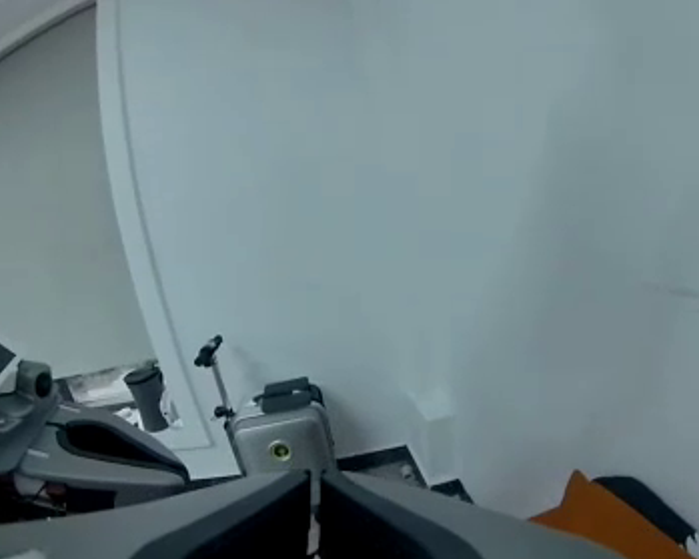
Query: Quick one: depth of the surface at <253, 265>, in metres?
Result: 1.132 metres.
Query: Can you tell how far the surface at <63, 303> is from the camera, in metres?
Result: 1.154 metres.
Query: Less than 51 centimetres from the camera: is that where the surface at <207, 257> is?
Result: No.
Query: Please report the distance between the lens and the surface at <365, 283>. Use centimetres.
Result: 119.0 centimetres.
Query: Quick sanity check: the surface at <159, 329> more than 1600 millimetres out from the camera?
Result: No.
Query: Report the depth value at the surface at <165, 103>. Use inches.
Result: 40.1 inches.
